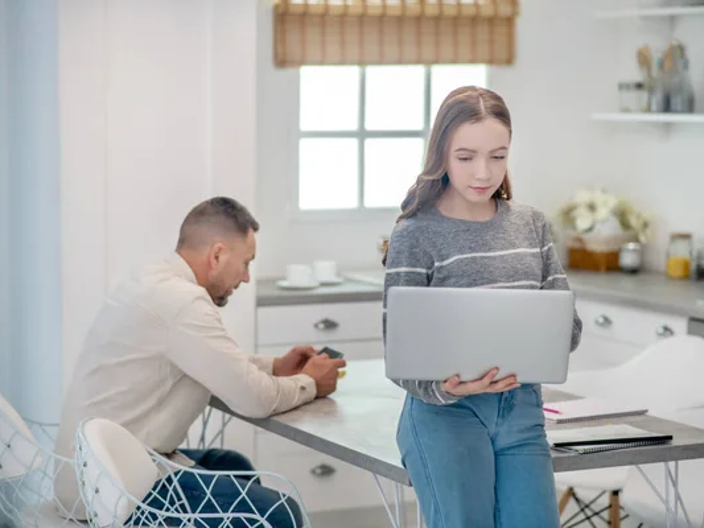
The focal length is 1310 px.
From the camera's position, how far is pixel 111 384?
3237mm

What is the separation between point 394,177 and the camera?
5471 mm

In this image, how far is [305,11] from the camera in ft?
16.6

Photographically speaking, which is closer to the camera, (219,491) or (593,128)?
(219,491)

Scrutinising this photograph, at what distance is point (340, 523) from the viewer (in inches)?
190

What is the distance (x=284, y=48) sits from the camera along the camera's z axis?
5088mm

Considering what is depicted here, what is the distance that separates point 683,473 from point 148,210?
1.92 m

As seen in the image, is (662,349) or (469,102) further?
(662,349)

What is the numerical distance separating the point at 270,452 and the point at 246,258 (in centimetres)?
144

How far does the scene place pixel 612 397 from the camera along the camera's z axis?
400 centimetres

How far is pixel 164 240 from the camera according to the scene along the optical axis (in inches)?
173

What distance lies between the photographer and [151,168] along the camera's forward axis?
4.37 metres

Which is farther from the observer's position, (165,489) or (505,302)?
(165,489)

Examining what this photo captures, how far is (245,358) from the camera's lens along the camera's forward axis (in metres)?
3.18

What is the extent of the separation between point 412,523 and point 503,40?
2.02m

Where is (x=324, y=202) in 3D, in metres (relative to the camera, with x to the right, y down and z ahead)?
(-0.11, -0.25, 5.35)

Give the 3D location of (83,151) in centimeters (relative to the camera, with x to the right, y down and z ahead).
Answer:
(-87, -37, 424)

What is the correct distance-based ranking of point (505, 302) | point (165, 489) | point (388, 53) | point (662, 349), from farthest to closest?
point (388, 53), point (662, 349), point (165, 489), point (505, 302)

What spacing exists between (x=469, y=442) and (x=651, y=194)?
10.9 ft

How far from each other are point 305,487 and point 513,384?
2425 millimetres

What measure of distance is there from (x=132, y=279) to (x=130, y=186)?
3.64 feet

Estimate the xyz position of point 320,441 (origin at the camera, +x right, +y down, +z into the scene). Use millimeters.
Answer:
(-70, 394, 2896)

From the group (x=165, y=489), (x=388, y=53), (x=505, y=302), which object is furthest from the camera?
(x=388, y=53)
